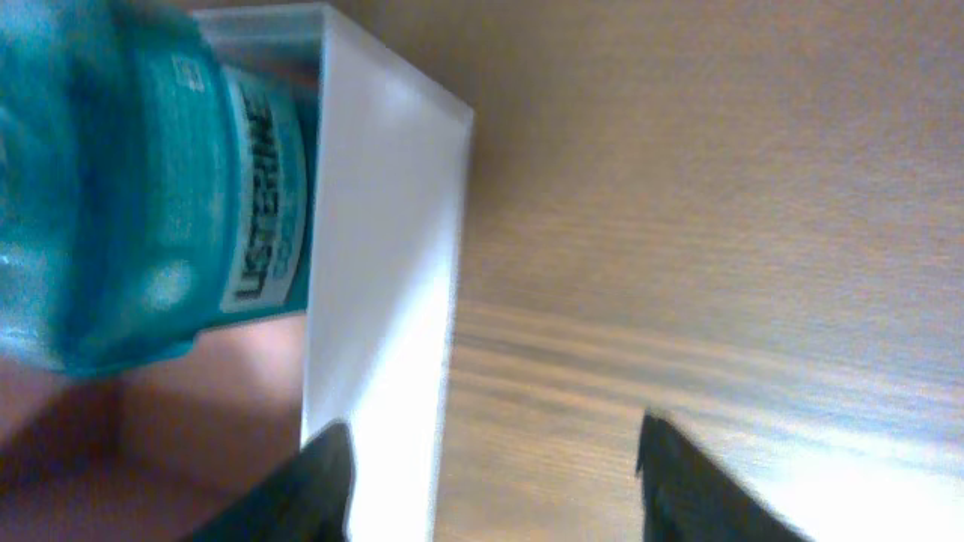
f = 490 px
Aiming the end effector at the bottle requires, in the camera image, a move up.
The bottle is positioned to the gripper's left.
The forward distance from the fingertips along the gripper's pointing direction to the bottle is 1.9 cm.
